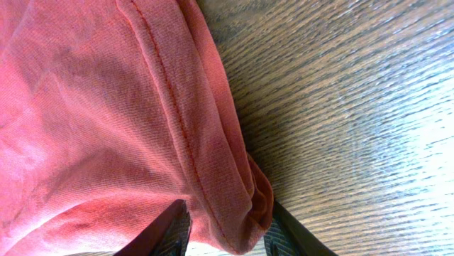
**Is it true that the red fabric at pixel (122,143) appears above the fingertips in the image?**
Yes.

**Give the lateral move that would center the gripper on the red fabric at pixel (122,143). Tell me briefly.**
About 4.4 cm left.

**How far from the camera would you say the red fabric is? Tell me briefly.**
The camera is 9.9 cm from the red fabric.

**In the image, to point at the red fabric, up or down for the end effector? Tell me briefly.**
It's up.

